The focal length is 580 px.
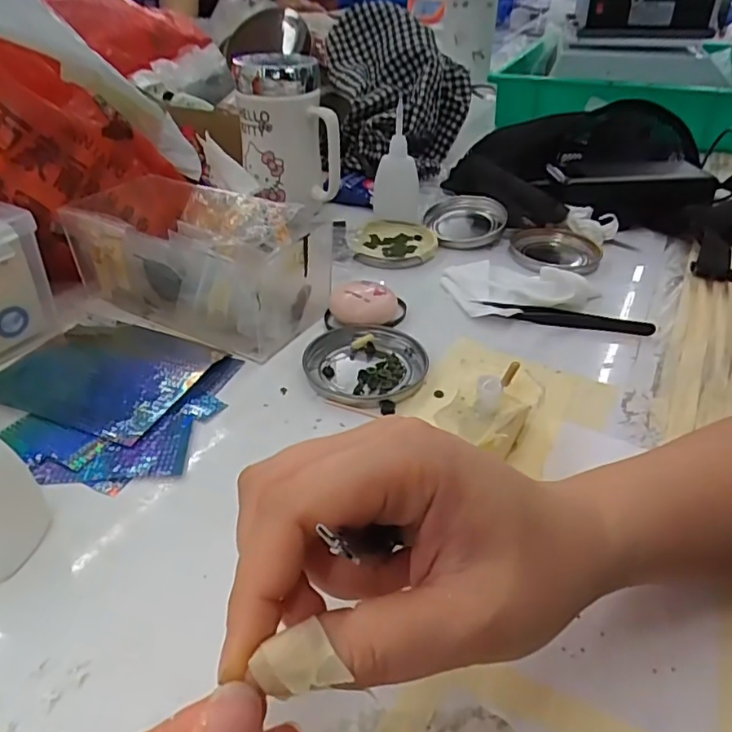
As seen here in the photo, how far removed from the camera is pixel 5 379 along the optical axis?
0.359 metres

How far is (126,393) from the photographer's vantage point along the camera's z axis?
0.351 metres

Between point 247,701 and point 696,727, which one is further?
point 696,727

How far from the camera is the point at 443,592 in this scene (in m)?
0.153

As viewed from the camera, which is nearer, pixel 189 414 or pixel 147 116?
pixel 189 414

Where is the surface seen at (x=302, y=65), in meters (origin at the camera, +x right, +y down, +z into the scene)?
(-0.055, -0.264, 0.510)

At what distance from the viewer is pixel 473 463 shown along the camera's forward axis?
16.6 cm

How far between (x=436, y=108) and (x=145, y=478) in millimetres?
553

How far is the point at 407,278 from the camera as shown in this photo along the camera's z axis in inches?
18.95

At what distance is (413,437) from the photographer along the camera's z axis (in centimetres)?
16.3

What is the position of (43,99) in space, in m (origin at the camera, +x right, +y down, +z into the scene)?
(-0.204, -0.169, 0.369)

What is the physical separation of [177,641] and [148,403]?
0.150m

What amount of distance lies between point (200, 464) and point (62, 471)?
0.071m

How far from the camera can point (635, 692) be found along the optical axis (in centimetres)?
22.2

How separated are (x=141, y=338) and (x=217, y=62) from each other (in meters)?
0.500

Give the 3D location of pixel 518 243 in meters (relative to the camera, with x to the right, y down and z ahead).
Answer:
(0.142, -0.114, 0.540)

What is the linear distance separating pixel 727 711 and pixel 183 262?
0.357m

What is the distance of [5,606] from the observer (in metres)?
0.245

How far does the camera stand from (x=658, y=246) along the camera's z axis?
1.794ft

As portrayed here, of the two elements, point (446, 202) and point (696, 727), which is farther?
point (446, 202)

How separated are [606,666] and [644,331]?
263 mm

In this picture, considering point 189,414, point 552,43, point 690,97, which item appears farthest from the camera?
point 552,43

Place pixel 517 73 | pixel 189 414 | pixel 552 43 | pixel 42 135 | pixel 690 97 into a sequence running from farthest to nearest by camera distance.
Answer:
pixel 552 43
pixel 517 73
pixel 690 97
pixel 42 135
pixel 189 414
